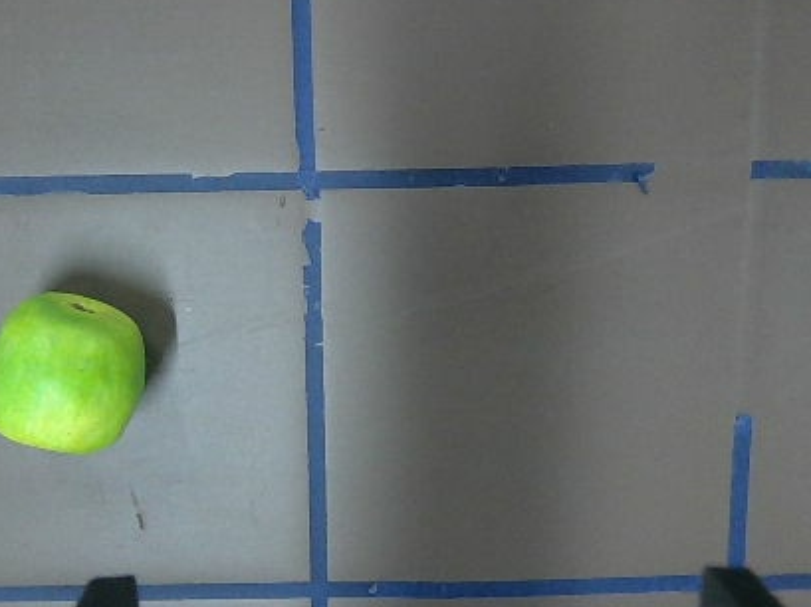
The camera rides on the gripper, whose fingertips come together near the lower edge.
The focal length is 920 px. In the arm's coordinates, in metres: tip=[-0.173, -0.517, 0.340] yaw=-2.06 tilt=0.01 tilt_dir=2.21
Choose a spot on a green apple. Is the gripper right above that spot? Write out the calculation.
Green apple: at (62, 373)
Going straight down, the gripper lands at: (373, 286)
Offset right in the picture: about -0.151 m
Offset up in the picture: about -0.028 m
Picture right, in the arm's axes = (cos(yaw), sin(yaw)) = (cos(-2.06), sin(-2.06)) = (-0.470, -0.883)
Picture up, in the arm's axes = (-sin(yaw), cos(yaw)) = (0.883, -0.470)
Move = offset right * picture right + offset up * picture up = -0.151 * (-0.470, -0.883) + (-0.028) * (0.883, -0.470) = (0.046, 0.146) m
Target = tip + move = (-0.173, -0.517) + (0.046, 0.146) = (-0.127, -0.371) m
Length of the move = sqrt(0.046^2 + 0.146^2) = 0.153 m
Lined up (within 0.02 m)? 0.153 >= 0.02, so no
